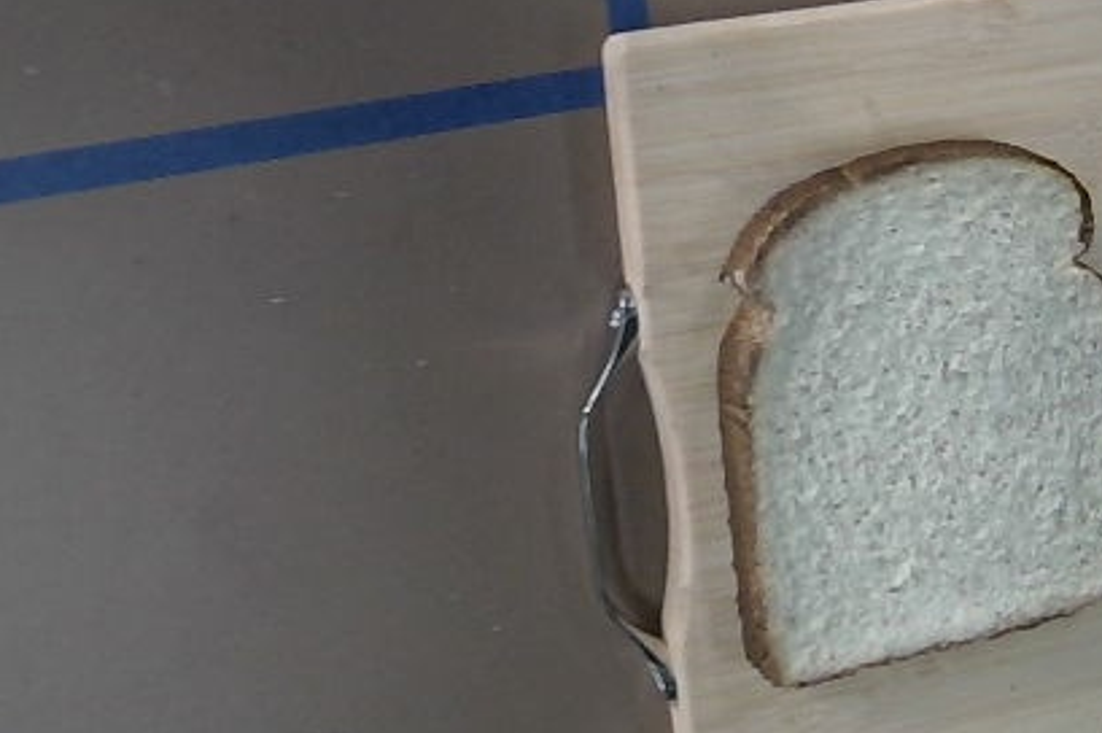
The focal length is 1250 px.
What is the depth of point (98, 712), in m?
0.32
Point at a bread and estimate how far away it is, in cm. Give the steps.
Location: (920, 354)
Opposite edges: (893, 150), (947, 645)
Apparent span = √((947 - 893)² + (645 - 150)²) = 498 px
Real span ≈ 13.5 cm
Depth = focal length · real span / apparent span = 1250 · 13.5 / 498 = 33.9 cm
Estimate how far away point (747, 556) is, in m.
0.32
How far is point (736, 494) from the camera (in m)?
0.32
